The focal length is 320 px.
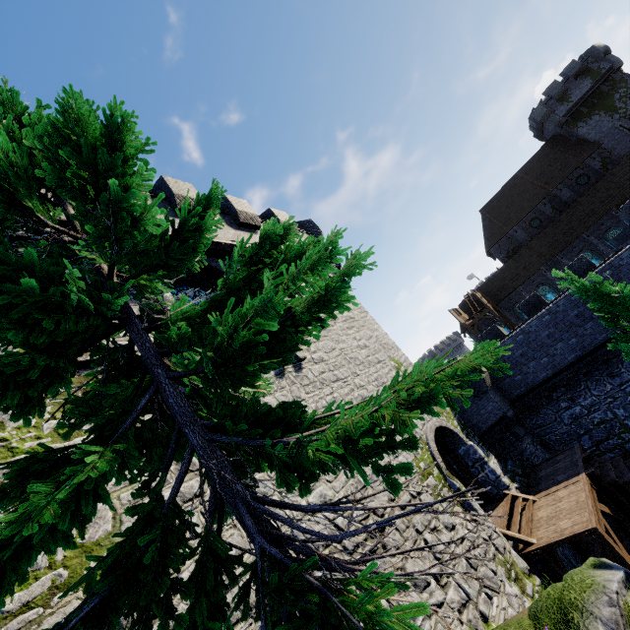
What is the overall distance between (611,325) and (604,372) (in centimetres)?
1120

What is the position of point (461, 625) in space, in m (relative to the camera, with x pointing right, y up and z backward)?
(3.06, -6.50, -6.59)

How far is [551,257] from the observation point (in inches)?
1384

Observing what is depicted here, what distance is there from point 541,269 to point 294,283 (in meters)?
42.7

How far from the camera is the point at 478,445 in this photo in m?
14.2

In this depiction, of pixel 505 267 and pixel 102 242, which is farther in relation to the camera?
pixel 505 267

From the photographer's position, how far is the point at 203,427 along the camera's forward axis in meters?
3.09

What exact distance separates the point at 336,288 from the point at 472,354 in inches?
43.9

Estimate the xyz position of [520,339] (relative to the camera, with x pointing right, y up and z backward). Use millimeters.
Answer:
(10669, -1254, -16375)

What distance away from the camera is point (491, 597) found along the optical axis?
24.8 feet

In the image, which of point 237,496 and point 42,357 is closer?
point 237,496

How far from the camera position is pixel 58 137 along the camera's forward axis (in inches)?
108

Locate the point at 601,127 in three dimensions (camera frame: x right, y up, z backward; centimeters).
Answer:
(3151, 2059, -3459)

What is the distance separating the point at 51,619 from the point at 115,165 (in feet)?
18.4

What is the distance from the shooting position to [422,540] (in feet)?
26.1

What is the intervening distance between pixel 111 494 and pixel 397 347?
535 inches

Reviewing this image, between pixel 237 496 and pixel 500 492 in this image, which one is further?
pixel 500 492

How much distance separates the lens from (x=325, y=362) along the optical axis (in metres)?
11.6

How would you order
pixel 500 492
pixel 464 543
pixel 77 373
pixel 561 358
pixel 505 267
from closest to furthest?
pixel 77 373
pixel 464 543
pixel 500 492
pixel 561 358
pixel 505 267

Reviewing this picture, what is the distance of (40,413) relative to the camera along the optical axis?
318 cm

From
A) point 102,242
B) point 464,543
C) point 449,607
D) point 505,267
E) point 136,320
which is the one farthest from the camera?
point 505,267

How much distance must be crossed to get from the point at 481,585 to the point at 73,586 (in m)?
9.14

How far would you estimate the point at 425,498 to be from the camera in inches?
366
